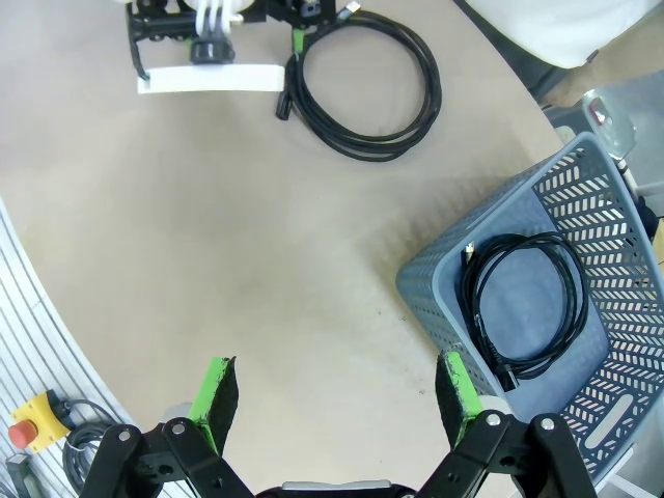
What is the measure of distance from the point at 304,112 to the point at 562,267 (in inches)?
13.17

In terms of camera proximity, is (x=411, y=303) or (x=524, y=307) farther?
(x=524, y=307)

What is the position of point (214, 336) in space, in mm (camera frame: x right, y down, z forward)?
(-114, 76, 344)

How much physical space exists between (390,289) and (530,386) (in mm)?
212

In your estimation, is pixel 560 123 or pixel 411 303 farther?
pixel 560 123

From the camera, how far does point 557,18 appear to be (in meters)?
0.322

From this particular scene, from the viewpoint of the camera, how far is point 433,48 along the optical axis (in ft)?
1.254

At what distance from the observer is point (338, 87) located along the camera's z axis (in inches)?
14.41

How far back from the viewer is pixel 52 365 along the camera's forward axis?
1.455 ft

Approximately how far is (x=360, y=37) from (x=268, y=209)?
221mm

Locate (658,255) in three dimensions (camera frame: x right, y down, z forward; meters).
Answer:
(1.493, -0.007, 1.257)

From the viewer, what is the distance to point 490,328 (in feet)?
1.234

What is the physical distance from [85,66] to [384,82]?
0.348 metres

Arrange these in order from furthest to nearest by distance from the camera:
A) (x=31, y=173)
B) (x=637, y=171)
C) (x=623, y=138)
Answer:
1. (x=637, y=171)
2. (x=623, y=138)
3. (x=31, y=173)

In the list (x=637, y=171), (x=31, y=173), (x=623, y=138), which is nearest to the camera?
(x=31, y=173)

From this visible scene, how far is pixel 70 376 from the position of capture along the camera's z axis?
0.447m

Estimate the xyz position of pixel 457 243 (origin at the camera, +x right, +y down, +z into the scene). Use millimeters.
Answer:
(87, -10, 255)

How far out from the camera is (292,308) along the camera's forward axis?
35.4 centimetres

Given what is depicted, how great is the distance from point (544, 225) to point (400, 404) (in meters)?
0.257

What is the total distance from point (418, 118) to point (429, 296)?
196mm

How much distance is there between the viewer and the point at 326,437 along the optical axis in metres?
0.354

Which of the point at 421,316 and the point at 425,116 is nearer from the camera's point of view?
the point at 421,316

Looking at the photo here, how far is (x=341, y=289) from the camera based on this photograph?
360 millimetres
